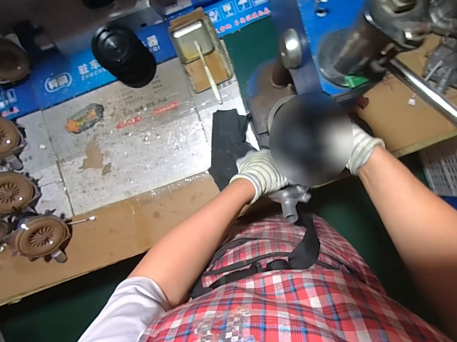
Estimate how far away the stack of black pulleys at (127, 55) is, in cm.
60.4
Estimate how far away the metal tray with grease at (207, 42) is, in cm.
64.7
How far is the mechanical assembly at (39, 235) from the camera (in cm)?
61.4
